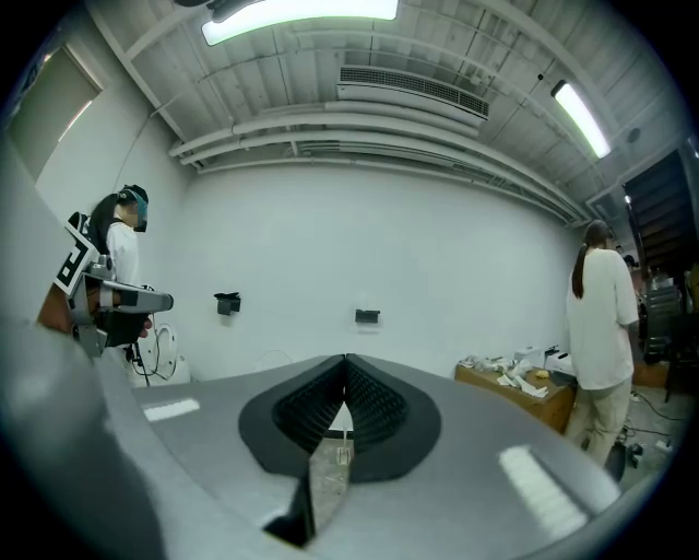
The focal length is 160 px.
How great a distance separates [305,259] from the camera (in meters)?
1.43

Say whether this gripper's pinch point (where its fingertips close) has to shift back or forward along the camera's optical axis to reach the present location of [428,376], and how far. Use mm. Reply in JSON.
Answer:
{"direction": "back", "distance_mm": 32}

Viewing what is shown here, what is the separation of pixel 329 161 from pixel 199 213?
1.66 metres

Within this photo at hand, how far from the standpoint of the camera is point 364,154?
1.59 meters

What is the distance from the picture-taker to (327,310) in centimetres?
135.7

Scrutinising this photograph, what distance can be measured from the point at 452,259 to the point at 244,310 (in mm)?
2010

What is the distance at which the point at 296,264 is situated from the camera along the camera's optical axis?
1.42 meters

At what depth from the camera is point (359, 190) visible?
1.55m

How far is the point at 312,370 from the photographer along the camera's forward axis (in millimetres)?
84

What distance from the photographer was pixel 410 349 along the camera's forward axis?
130.5 centimetres

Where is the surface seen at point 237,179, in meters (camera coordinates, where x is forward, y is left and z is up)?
(1.584, 1.328, 1.160)

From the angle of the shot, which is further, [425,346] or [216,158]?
[216,158]

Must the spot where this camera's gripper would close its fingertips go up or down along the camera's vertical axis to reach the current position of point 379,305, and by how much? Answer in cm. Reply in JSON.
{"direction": "down", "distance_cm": 18.8}

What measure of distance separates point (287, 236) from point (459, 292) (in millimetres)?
1689

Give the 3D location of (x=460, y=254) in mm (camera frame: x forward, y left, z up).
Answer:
(1442, -1098, 225)

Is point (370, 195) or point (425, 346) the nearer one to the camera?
point (425, 346)

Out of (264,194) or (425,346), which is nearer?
(425,346)

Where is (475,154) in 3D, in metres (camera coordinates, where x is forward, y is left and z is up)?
(1.303, -1.398, 1.350)

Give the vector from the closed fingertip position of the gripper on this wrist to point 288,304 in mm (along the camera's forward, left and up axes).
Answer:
(1254, 509, -183)

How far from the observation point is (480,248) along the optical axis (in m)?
1.46

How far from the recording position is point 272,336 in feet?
4.32

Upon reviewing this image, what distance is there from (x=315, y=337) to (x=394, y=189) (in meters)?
1.62

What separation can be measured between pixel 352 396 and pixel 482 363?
1.75m

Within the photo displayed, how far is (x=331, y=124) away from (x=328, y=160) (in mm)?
402

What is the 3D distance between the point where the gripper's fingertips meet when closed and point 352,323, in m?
1.28
